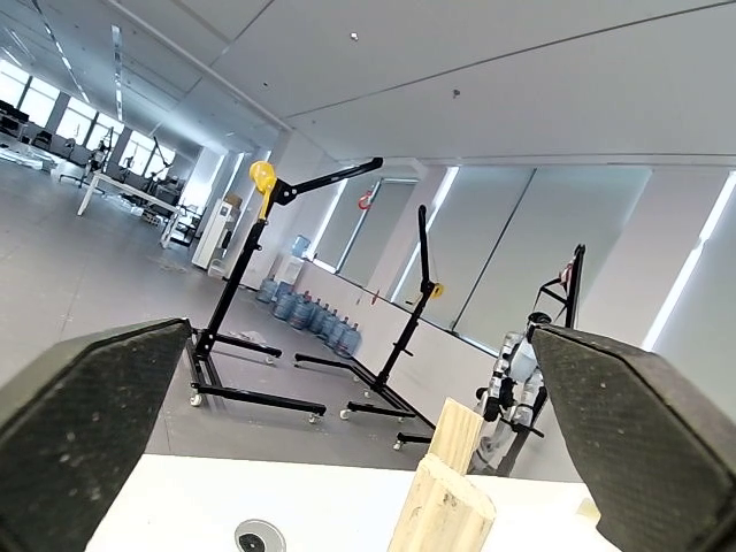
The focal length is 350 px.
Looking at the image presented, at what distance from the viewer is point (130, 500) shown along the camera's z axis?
34.0 cm

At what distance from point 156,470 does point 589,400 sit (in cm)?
45.8

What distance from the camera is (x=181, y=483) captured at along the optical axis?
0.390m

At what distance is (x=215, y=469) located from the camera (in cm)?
43.6

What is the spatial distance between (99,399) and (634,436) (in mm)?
94

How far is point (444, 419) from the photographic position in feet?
1.074

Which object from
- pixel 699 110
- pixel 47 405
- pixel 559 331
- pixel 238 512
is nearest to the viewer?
pixel 47 405

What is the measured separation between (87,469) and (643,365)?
0.098 meters

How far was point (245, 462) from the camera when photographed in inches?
18.72

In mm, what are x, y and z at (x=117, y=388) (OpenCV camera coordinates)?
(-48, 17, 67)

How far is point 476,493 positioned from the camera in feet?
0.519

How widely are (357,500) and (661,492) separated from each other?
1.731 ft

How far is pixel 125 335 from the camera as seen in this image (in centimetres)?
7.1

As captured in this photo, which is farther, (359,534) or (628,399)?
(359,534)

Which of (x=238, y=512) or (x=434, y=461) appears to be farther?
(x=238, y=512)

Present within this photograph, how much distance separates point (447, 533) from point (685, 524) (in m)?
0.122

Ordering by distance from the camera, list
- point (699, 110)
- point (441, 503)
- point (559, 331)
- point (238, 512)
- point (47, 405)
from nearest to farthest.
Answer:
point (47, 405)
point (559, 331)
point (441, 503)
point (238, 512)
point (699, 110)

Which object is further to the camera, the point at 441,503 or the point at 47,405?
the point at 441,503

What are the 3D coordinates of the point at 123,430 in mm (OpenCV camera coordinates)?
(-48, 26, 69)

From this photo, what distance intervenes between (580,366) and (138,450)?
9.7cm

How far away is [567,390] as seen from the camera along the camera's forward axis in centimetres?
7.9

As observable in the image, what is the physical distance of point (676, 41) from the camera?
1695 mm

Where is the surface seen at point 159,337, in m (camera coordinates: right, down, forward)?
(-0.048, 0.008, 0.081)
